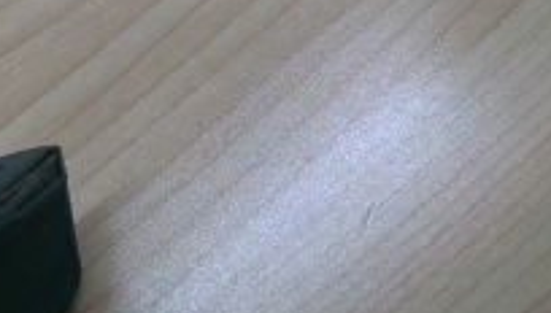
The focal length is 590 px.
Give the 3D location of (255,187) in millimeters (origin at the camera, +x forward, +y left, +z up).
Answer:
(104, 3, -6)

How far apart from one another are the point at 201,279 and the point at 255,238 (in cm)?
1.1

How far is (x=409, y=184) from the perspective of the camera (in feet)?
0.34

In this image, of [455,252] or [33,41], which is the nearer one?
[455,252]

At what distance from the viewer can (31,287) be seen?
0.251 feet

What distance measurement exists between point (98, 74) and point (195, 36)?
0.066 ft

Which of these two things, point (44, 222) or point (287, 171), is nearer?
point (44, 222)

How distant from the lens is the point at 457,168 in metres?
0.10

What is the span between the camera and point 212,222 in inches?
4.01

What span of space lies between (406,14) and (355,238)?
0.05 metres

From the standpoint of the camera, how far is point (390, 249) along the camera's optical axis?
0.323 feet

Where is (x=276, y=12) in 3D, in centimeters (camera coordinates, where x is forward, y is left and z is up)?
(12.1, -0.1, 2.9)

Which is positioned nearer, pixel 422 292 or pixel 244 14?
pixel 422 292

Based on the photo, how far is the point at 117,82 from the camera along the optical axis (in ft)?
0.38

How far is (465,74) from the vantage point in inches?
4.44

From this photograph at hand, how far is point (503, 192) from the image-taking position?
10.2 cm

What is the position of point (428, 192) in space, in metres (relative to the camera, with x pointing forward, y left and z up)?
(0.102, -0.027, -0.007)

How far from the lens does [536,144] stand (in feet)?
0.35

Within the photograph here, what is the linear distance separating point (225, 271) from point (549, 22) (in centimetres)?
8.2

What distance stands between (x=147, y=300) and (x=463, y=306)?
5.2 centimetres

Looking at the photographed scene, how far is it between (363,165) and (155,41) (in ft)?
0.16
